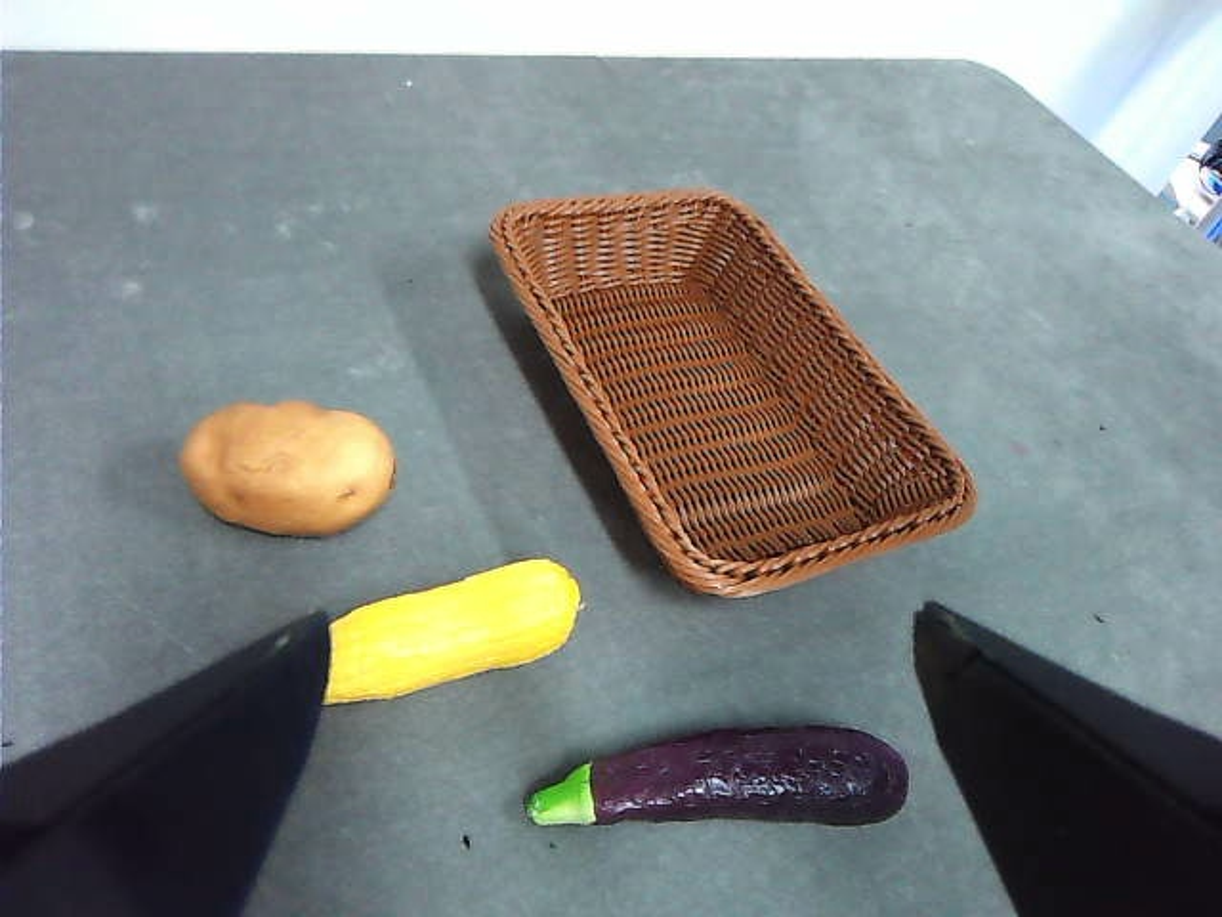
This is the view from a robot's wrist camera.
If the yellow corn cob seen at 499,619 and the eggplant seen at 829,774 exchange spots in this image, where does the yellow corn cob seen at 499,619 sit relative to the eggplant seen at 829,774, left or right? Right.
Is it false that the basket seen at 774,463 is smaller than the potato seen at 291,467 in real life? Yes.
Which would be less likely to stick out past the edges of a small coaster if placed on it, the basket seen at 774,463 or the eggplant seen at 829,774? The eggplant.
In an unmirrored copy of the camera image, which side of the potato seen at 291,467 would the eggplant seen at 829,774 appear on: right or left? Right.
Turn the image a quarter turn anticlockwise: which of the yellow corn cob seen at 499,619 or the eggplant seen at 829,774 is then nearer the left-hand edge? The yellow corn cob.
